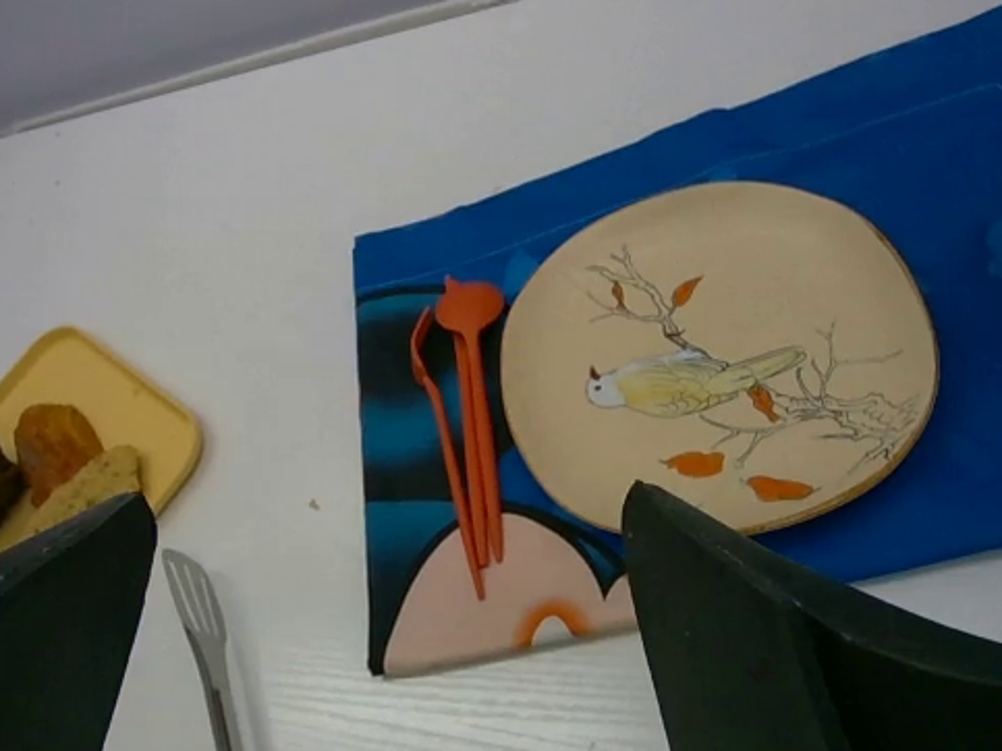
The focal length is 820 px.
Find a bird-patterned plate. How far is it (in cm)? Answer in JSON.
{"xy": [727, 345], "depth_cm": 40.3}
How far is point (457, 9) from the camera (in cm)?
65.3
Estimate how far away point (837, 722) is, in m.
0.075
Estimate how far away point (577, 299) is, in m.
0.445
